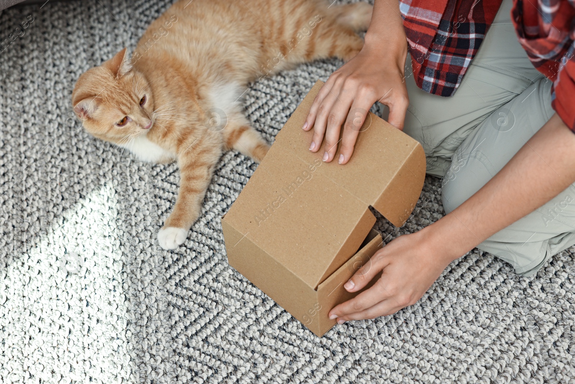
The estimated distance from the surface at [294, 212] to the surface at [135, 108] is 312 mm.
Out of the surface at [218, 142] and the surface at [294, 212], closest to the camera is the surface at [294, 212].
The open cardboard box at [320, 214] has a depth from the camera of 681 mm.
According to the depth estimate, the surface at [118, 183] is 930 mm from the camera.
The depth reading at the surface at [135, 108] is 842 mm.
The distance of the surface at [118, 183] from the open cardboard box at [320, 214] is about 400 mm.
